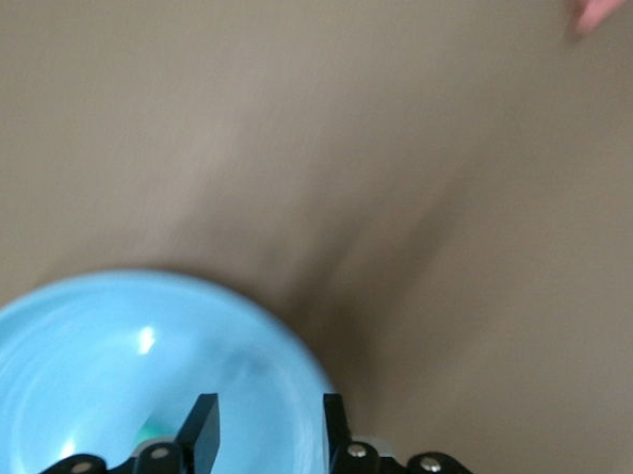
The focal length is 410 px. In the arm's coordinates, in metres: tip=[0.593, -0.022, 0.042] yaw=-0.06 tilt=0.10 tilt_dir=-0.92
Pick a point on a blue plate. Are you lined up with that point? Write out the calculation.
Blue plate: pixel (96, 364)
Spot straight below the gripper: (269, 373)
Gap right in the picture ≈ -0.086 m
Gap up in the picture ≈ 0.006 m
Picture right, in the arm's axes = (cos(yaw), sin(yaw)) = (cos(-0.06), sin(-0.06)) = (0.998, -0.060)
Picture up, in the arm's axes = (-sin(yaw), cos(yaw)) = (0.060, 0.998)
Move = gap right × picture right + gap up × picture up = -0.086 × (0.998, -0.060) + 0.006 × (0.060, 0.998) = (-0.085, 0.011) m
New position = tip + move = (0.593, -0.022) + (-0.085, 0.011) = (0.508, -0.011) m
Length of the move = √((-0.085)² + 0.011²) = 0.086 m
Lined up (within 0.02 m)? 0.086 ≥ 0.02, so no
